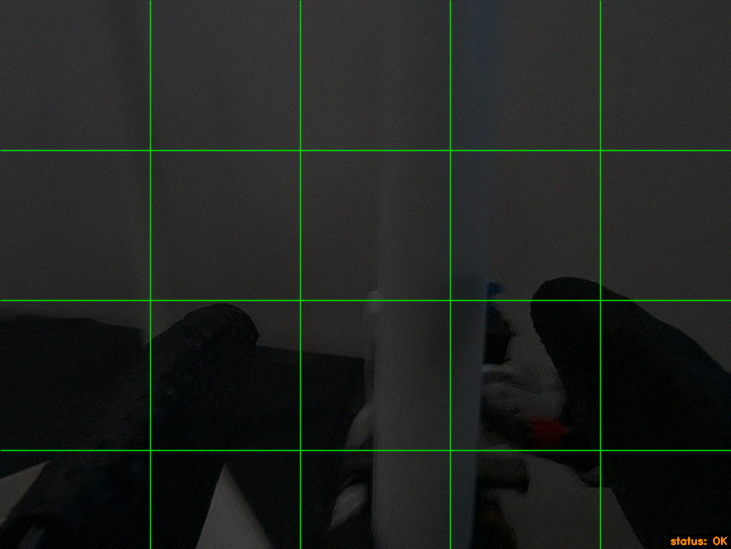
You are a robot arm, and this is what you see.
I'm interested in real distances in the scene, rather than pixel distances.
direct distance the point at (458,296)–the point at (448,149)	2.5 cm.
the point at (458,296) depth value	8.0 cm.
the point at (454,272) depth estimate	7.9 cm.
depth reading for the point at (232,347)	8.5 cm.
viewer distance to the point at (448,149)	7.3 cm.
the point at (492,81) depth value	7.4 cm.
